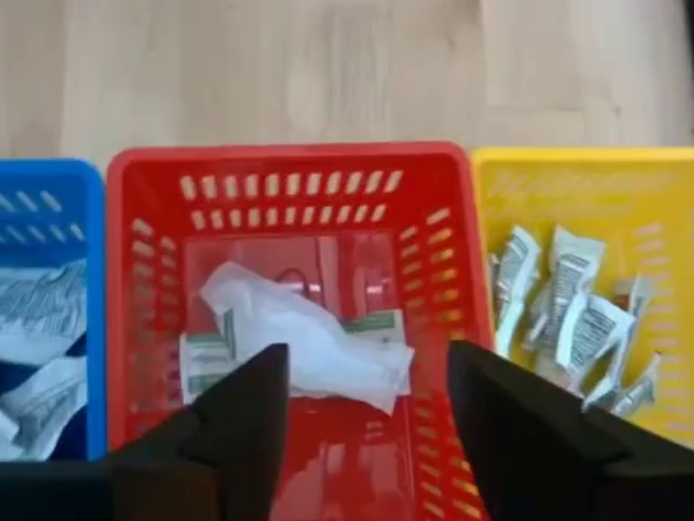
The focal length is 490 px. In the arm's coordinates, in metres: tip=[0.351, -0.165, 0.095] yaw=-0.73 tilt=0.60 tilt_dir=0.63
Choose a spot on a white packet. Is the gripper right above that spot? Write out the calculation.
White packet: pixel (305, 348)
Where the gripper would land: (319, 371)
Gap right in the picture ≈ -0.005 m
Gap up in the picture ≈ 0.008 m
Picture right, in the arm's axes = (cos(yaw), sin(yaw)) = (cos(-0.73), sin(-0.73)) = (0.745, -0.667)
Picture up, in the arm's axes = (-sin(yaw), cos(yaw)) = (0.667, 0.745)
Move = gap right × picture right + gap up × picture up = -0.005 × (0.745, -0.667) + 0.008 × (0.667, 0.745) = (0.002, 0.009) m
Goal = tip + move = (0.351, -0.165) + (0.002, 0.009) = (0.353, -0.156) m
Length of the move = √(0.002² + 0.009²) = 0.009 m
Lined up (within 0.02 m)? 0.009 < 0.02, so yes
